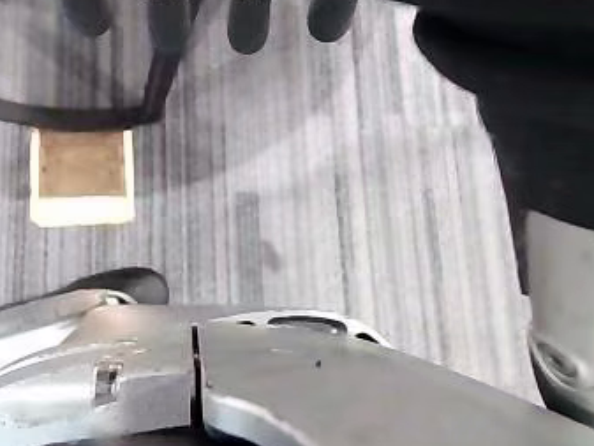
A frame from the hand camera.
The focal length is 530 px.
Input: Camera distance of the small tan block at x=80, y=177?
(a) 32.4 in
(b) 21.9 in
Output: b
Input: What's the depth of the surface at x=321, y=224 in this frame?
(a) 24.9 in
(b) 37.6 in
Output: a
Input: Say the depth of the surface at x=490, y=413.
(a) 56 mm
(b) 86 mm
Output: b
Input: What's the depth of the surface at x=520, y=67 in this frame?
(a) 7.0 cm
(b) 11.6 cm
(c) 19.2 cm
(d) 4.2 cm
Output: a
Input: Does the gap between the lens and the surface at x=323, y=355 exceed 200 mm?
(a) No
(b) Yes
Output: a
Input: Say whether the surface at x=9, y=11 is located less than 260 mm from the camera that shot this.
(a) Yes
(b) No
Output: b
